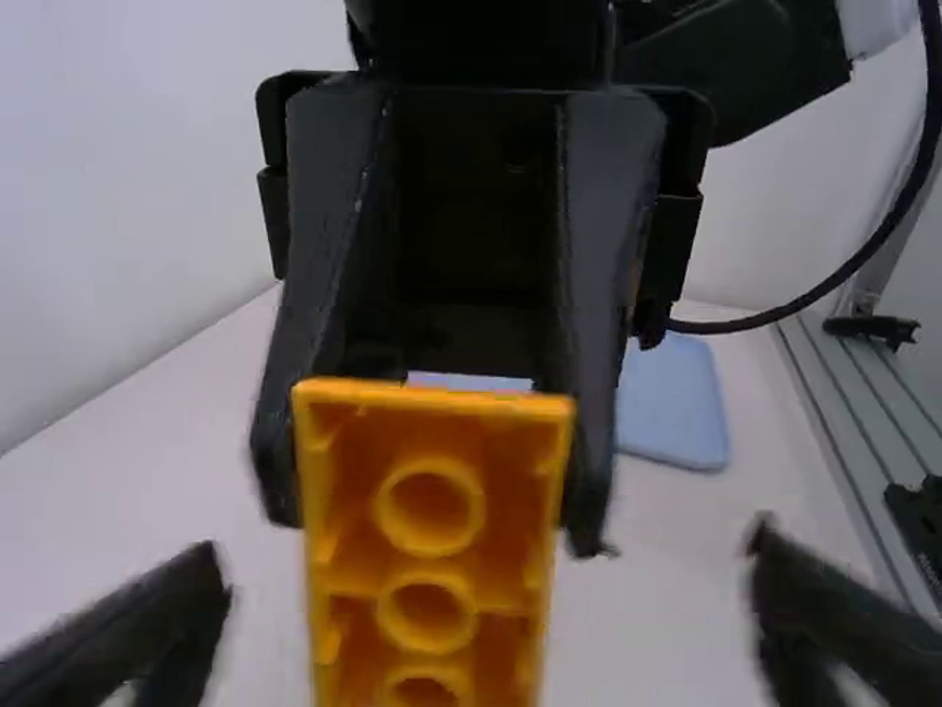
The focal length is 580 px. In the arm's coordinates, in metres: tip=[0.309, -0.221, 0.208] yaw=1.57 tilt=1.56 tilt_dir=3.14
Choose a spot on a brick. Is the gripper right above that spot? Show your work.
Brick: at (427, 554)
Spot straight below the gripper: below the picture
Gap right in the picture ≈ -0.009 m
Gap up in the picture ≈ -0.018 m (measured parallel to the ground, though from here the point appears above the landing spot)
Picture right, in the arm's axes = (cos(yaw), sin(yaw)) = (cos(1.57), sin(1.57)) = (0.001, 1.000)
Picture up, in the arm's axes = (-sin(yaw), cos(yaw)) = (-1.000, 0.001)
Move = gap right × picture right + gap up × picture up = -0.009 × (0.001, 1.000) + (-0.018) × (-1.000, 0.001) = (0.018, -0.009) m
New position = tip + move = (0.309, -0.221) + (0.018, -0.009) = (0.327, -0.230) m
Length of the move = √(0.018² + (-0.009)²) = 0.02012 m
Lined up (within 0.02 m)? 0.02012 ≥ 0.02, so no
